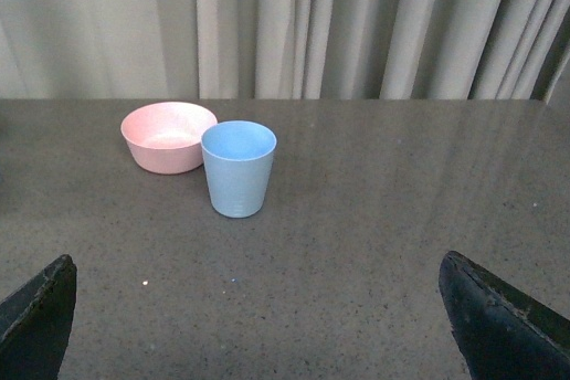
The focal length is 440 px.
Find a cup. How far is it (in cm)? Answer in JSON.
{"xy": [238, 147], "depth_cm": 48.5}
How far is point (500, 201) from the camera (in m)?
0.50
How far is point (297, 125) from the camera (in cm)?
64.8
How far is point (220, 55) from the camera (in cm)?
67.3
